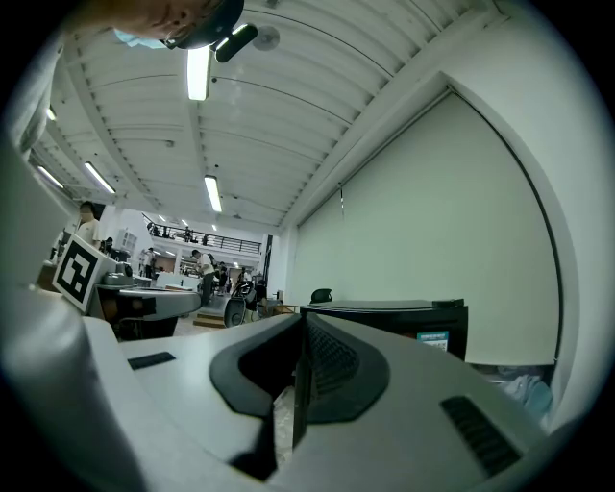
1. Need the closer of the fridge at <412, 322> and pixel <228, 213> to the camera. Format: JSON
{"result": "fridge at <412, 322>"}
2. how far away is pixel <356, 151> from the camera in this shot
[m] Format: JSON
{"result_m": 1.50}
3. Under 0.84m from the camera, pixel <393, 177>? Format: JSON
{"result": false}
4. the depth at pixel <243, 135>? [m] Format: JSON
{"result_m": 1.63}
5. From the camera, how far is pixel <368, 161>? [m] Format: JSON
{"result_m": 1.56}
